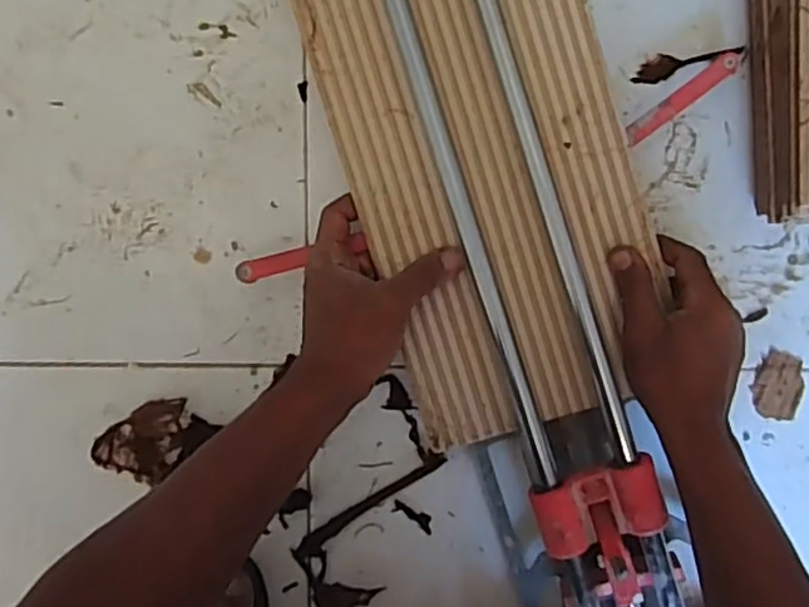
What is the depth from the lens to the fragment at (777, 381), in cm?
56.7
